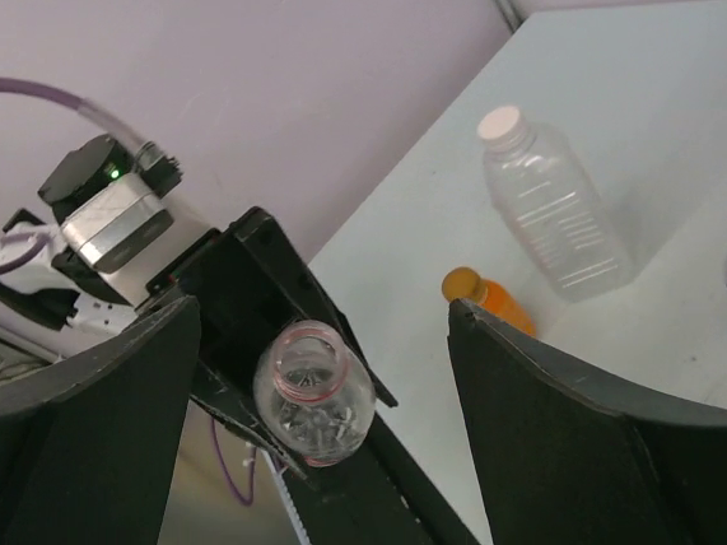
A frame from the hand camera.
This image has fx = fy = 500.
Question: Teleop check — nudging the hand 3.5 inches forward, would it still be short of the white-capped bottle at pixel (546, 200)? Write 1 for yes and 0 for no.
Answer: 1

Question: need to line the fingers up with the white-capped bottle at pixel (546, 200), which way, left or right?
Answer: right

